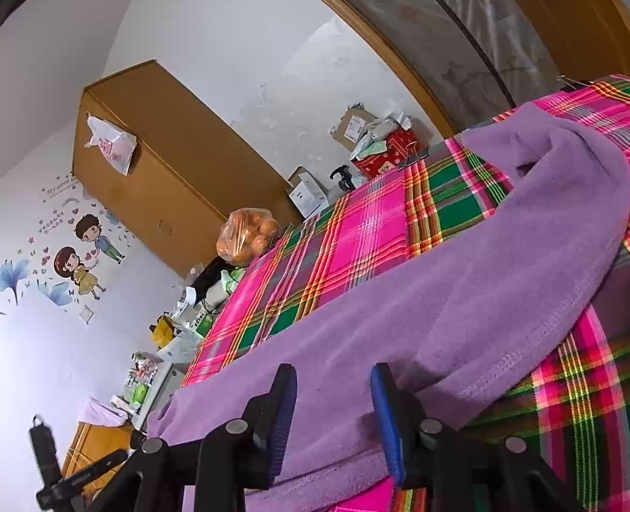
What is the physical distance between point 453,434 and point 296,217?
172.2cm

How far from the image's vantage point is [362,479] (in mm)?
103

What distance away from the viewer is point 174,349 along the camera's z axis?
1.428 m

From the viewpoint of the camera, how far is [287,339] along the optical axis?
0.227m

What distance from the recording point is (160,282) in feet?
5.962

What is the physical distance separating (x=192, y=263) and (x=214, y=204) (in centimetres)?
55.4

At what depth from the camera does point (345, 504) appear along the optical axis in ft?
0.328

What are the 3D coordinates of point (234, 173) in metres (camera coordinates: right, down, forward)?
(-0.453, -0.472, 1.533)

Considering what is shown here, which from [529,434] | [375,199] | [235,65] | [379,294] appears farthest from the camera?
[235,65]

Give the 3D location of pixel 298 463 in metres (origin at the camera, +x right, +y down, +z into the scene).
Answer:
(-0.011, 0.110, 0.124)

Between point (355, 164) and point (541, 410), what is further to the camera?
point (355, 164)

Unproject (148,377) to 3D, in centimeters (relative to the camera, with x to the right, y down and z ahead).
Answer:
(-95.6, 64.1, 130.5)

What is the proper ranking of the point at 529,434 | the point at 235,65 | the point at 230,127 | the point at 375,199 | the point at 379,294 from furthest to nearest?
the point at 230,127 → the point at 235,65 → the point at 375,199 → the point at 379,294 → the point at 529,434

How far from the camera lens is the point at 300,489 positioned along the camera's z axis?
117mm

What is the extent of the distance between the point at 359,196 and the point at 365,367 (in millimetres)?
294

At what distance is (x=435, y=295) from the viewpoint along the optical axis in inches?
5.84

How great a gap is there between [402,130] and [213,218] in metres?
0.996

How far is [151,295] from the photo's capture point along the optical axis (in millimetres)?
1737

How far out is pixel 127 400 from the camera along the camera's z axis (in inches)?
46.06

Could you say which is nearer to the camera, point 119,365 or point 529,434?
point 529,434

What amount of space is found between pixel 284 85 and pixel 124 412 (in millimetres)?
1969

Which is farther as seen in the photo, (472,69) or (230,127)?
(230,127)

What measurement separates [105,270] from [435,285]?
204.8 centimetres
